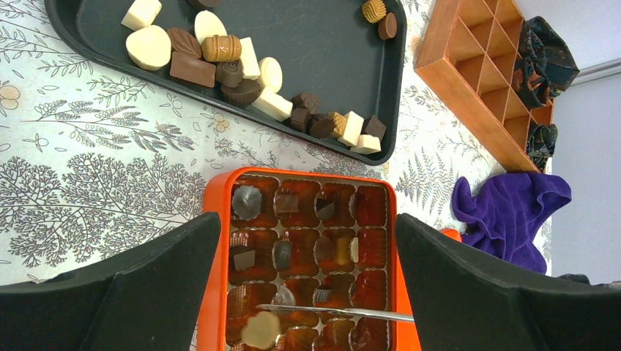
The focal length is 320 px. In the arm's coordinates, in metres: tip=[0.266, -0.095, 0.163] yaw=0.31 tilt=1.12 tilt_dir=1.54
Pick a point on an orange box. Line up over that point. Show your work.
Orange box: pixel (212, 316)
Going straight down, the gripper lands at: (209, 220)
Error right in the image ≈ -0.006 m
Error up in the image ≈ -0.071 m
Image right, in the arm's axes = (cos(yaw), sin(yaw)) = (cos(0.31), sin(0.31)) = (0.952, 0.305)
Image up, in the arm's axes = (-sin(yaw), cos(yaw)) = (-0.305, 0.952)
Move = error right × image right + error up × image up = -0.006 × (0.952, 0.305) + (-0.071) × (-0.305, 0.952) = (0.016, -0.069) m
Target = tip + move = (0.266, -0.095) + (0.016, -0.069) = (0.282, -0.164) m
Length of the move = √(0.016² + (-0.069)²) = 0.071 m
Lined up to begin with (within 0.02 m)? 0.071 ≥ 0.02, so no
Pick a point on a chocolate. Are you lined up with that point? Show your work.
Chocolate: pixel (190, 69)
Going straight down, the gripper lands at: (209, 220)
Error right in the image ≈ -0.027 m
Error up in the image ≈ 0.124 m
Image right, in the arm's axes = (cos(yaw), sin(yaw)) = (cos(0.31), sin(0.31)) = (0.952, 0.305)
Image up, in the arm's axes = (-sin(yaw), cos(yaw)) = (-0.305, 0.952)
Move = error right × image right + error up × image up = -0.027 × (0.952, 0.305) + 0.124 × (-0.305, 0.952) = (-0.064, 0.110) m
Target = tip + move = (0.266, -0.095) + (-0.064, 0.110) = (0.202, 0.015) m
Length of the move = √((-0.064)² + 0.110²) = 0.127 m
Lined up (within 0.02 m)? 0.127 ≥ 0.02, so no
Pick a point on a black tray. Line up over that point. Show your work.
Black tray: pixel (341, 65)
Going straight down, the gripper lands at: (209, 220)
Error right in the image ≈ 0.148 m
Error up in the image ≈ 0.187 m
Image right, in the arm's axes = (cos(yaw), sin(yaw)) = (cos(0.31), sin(0.31)) = (0.952, 0.305)
Image up, in the arm's axes = (-sin(yaw), cos(yaw)) = (-0.305, 0.952)
Move = error right × image right + error up × image up = 0.148 × (0.952, 0.305) + 0.187 × (-0.305, 0.952) = (0.084, 0.223) m
Target = tip + move = (0.266, -0.095) + (0.084, 0.223) = (0.350, 0.128) m
Length of the move = √(0.084² + 0.223²) = 0.238 m
Lined up to begin with (within 0.02 m)? 0.238 ≥ 0.02, so no
